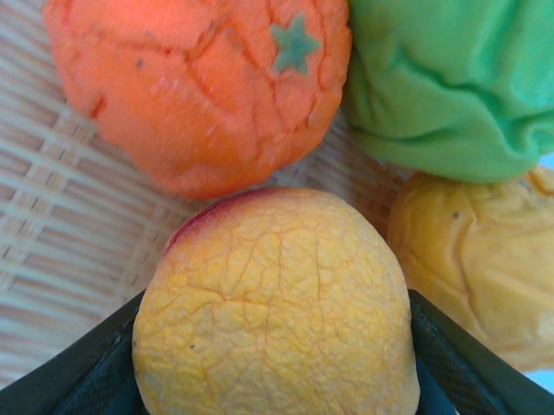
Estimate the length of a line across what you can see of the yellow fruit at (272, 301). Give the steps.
Real size ~ 5.4 cm
Edges: (142, 301), (408, 301)
Size in pixels = 408 - 142 = 266 px
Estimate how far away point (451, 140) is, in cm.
8.1
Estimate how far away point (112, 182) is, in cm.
10.2
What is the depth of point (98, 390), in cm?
6.4
